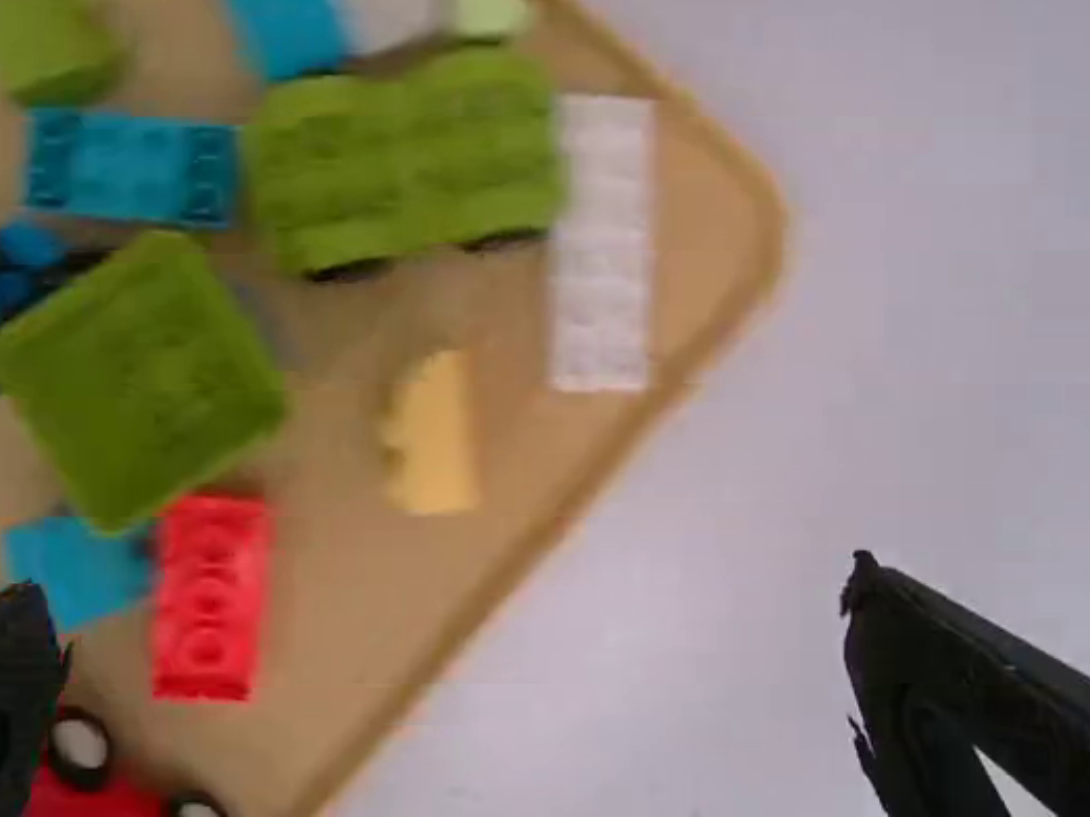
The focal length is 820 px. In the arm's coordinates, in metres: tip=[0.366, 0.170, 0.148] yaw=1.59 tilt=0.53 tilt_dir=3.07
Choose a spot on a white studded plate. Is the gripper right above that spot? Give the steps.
White studded plate: pixel (601, 246)
Spot straight below the gripper: (425, 474)
Error right in the picture ≈ 0.058 m
Error up in the picture ≈ 0.071 m
Picture right, in the arm's axes = (cos(yaw), sin(yaw)) = (cos(1.59), sin(1.59)) = (-0.019, 1.000)
Picture up, in the arm's axes = (-sin(yaw), cos(yaw)) = (-1.000, -0.019)
Move = error right * picture right + error up * picture up = 0.058 * (-0.019, 1.000) + 0.071 * (-1.000, -0.019) = (-0.072, 0.057) m
Target = tip + move = (0.366, 0.170) + (-0.072, 0.057) = (0.294, 0.227) m
Length of the move = sqrt((-0.072)^2 + 0.057^2) = 0.092 m
Lined up (within 0.02 m)? 0.092 >= 0.02, so no
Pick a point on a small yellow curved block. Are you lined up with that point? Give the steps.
Small yellow curved block: pixel (434, 436)
Spot straight below the gripper: (425, 474)
Error right in the picture ≈ 0.003 m
Error up in the picture ≈ 0.011 m
Picture right, in the arm's axes = (cos(yaw), sin(yaw)) = (cos(1.59), sin(1.59)) = (-0.019, 1.000)
Picture up, in the arm's axes = (-sin(yaw), cos(yaw)) = (-1.000, -0.019)
Move = error right * picture right + error up * picture up = 0.003 * (-0.019, 1.000) + 0.011 * (-1.000, -0.019) = (-0.011, 0.003) m
Target = tip + move = (0.366, 0.170) + (-0.011, 0.003) = (0.355, 0.173) m
Length of the move = sqrt((-0.011)^2 + 0.003^2) = 0.011 m
Lined up (within 0.02 m)? 0.011 < 0.02, so yes
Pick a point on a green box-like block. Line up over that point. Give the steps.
Green box-like block: pixel (140, 380)
Spot straight below the gripper: (425, 474)
Error right in the picture ≈ -0.083 m
Error up in the picture ≈ 0.028 m
Picture right, in the arm's axes = (cos(yaw), sin(yaw)) = (cos(1.59), sin(1.59)) = (-0.019, 1.000)
Picture up, in the arm's axes = (-sin(yaw), cos(yaw)) = (-1.000, -0.019)
Move = error right * picture right + error up * picture up = -0.083 * (-0.019, 1.000) + 0.028 * (-1.000, -0.019) = (-0.026, -0.084) m
Target = tip + move = (0.366, 0.170) + (-0.026, -0.084) = (0.340, 0.086) m
Length of the move = sqrt((-0.026)^2 + (-0.084)^2) = 0.088 m
Lined up already (within 0.02 m)? 0.088 >= 0.02, so no
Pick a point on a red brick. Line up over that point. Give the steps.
Red brick: pixel (209, 595)
Spot straight below the gripper: (425, 474)
Error right in the picture ≈ -0.068 m
Error up in the picture ≈ -0.040 m
Picture right, in the arm's axes = (cos(yaw), sin(yaw)) = (cos(1.59), sin(1.59)) = (-0.019, 1.000)
Picture up, in the arm's axes = (-sin(yaw), cos(yaw)) = (-1.000, -0.019)
Move = error right * picture right + error up * picture up = -0.068 * (-0.019, 1.000) + (-0.040) * (-1.000, -0.019) = (0.041, -0.067) m
Target = tip + move = (0.366, 0.170) + (0.041, -0.067) = (0.407, 0.103) m
Length of the move = sqrt(0.041^2 + (-0.067)^2) = 0.079 m
Lined up already (within 0.02 m)? 0.079 >= 0.02, so no
